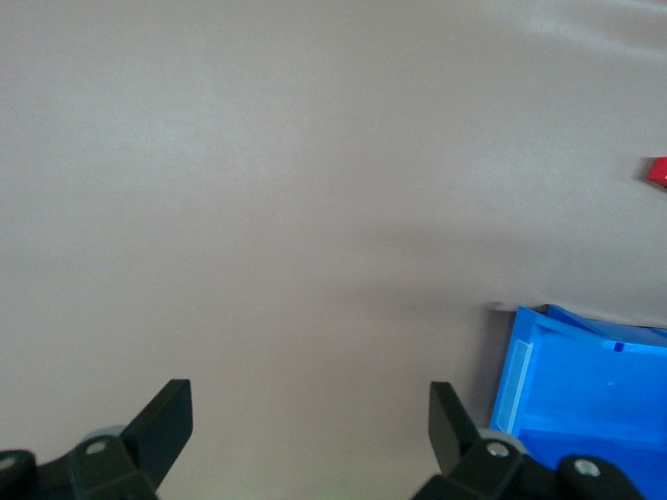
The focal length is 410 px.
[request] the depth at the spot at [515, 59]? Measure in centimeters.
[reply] about 57.6 cm
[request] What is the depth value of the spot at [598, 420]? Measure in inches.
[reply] about 27.1 in
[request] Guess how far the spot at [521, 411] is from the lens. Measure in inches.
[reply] about 23.9 in
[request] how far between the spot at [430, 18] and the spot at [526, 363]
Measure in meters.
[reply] about 0.514 m
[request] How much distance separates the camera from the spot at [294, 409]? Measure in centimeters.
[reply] about 66.2 cm
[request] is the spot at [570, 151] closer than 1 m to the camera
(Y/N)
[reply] Y
